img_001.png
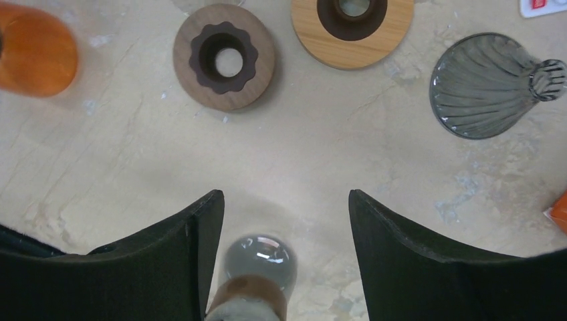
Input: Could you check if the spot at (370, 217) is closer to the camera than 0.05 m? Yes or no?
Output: no
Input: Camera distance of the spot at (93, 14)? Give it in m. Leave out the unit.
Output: 0.300
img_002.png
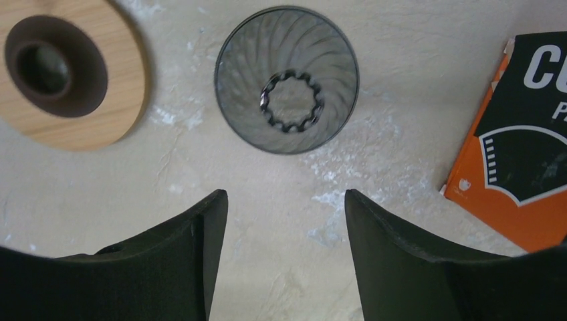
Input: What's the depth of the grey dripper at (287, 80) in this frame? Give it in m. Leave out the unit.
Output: 0.139
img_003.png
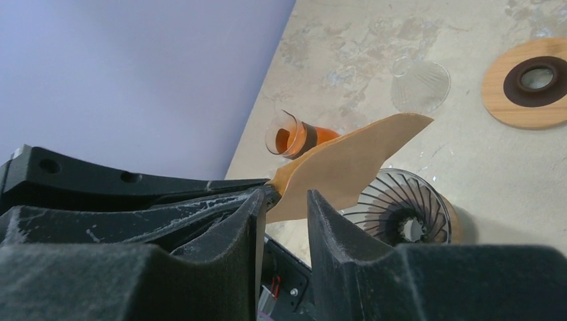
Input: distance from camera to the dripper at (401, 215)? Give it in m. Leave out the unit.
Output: 0.320
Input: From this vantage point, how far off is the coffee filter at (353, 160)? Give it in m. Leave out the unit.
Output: 0.181
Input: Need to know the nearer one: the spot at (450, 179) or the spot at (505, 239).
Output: spot at (505, 239)
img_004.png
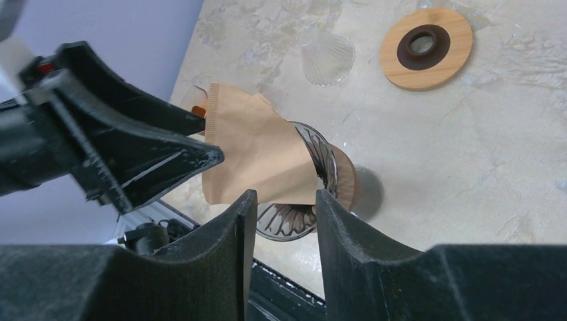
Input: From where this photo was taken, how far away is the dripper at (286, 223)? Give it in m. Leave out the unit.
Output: 0.279
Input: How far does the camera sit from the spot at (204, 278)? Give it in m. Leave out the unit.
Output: 0.057
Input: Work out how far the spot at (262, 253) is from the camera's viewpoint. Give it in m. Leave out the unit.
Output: 0.498
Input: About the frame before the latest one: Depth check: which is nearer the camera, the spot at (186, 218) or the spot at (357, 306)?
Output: spot at (357, 306)
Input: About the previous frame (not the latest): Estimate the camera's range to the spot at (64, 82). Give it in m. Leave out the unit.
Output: 0.513
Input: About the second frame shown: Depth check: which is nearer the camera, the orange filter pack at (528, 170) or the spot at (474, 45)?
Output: orange filter pack at (528, 170)
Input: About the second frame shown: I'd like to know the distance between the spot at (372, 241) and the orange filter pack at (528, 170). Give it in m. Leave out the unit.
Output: 0.153
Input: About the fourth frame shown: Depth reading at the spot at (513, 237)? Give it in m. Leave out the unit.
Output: 0.326
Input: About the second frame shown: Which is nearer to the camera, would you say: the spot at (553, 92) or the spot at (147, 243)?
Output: spot at (147, 243)
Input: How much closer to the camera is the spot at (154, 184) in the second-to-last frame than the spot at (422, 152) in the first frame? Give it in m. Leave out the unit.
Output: 0.169
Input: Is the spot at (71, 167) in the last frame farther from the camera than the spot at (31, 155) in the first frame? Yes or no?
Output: no
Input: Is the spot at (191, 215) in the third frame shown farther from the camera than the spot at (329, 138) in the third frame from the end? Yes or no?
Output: no
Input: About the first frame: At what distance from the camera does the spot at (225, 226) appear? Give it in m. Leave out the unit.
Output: 0.339
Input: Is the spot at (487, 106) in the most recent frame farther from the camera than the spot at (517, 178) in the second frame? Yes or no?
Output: yes
